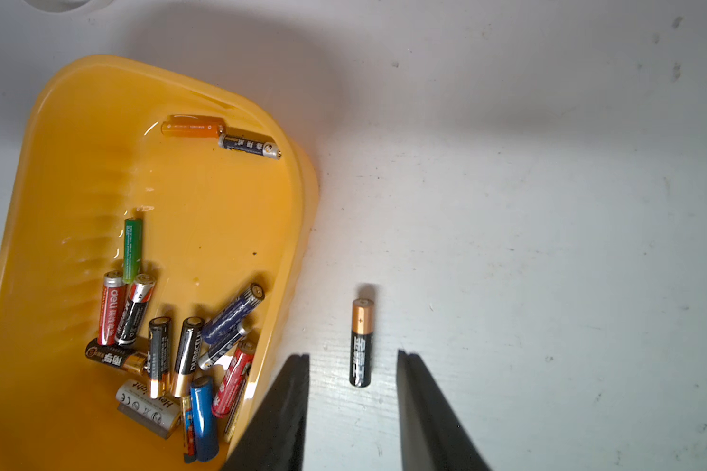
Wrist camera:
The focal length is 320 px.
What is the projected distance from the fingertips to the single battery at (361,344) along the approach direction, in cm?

7.1 centimeters.

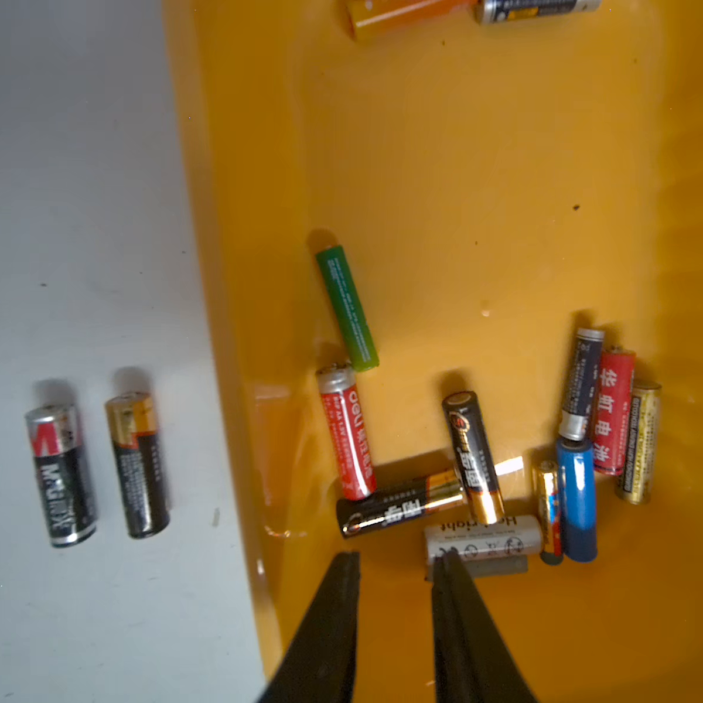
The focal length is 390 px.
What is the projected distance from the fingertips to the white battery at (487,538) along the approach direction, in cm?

4.6 centimeters.

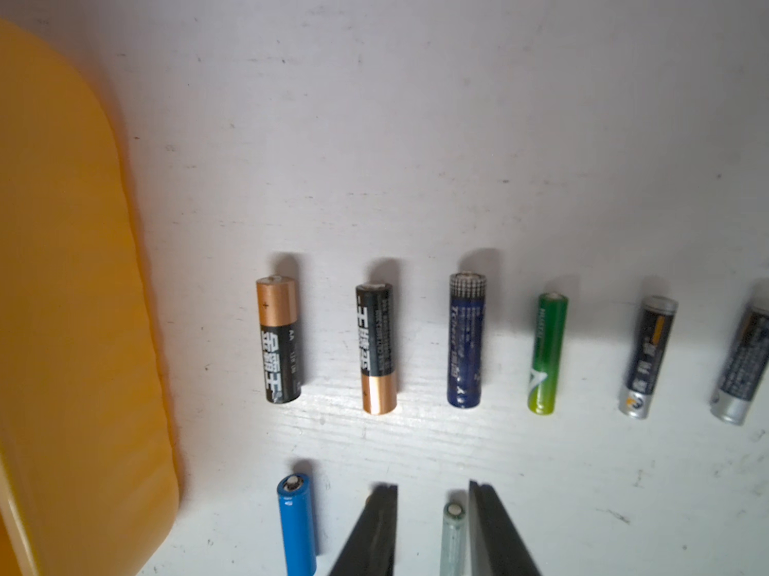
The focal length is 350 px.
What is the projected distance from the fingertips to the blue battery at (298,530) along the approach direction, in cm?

3.6 centimeters.

